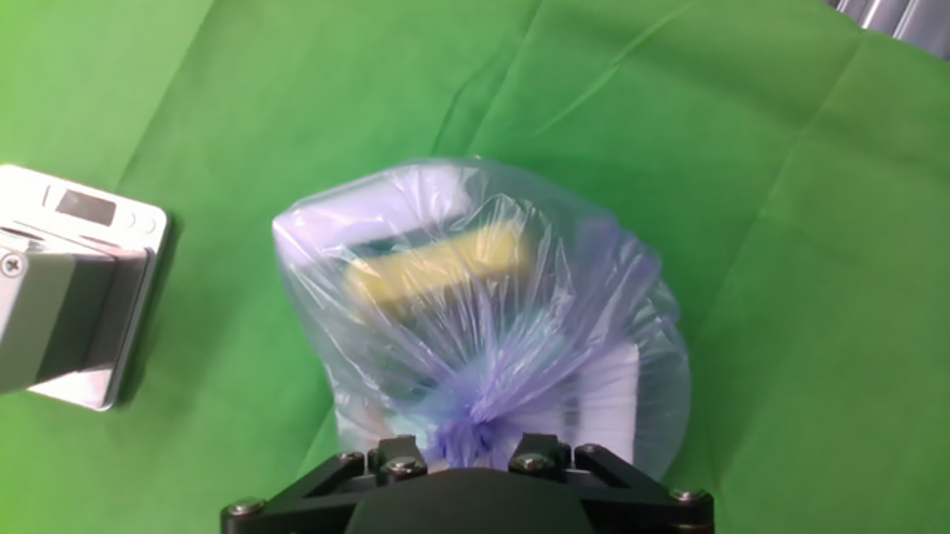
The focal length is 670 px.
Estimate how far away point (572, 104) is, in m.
0.422
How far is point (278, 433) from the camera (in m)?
0.418
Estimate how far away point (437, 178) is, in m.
0.321
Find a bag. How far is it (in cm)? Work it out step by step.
Location: (483, 298)
Opposite edges: (296, 309), (674, 322)
Apparent size = sqrt((674 - 296)^2 + (322 - 309)^2) = 378 px
Actual size: about 19.5 cm
Distance = focal length * actual size / apparent size = 670 * 19.5 / 378 = 34.6 cm
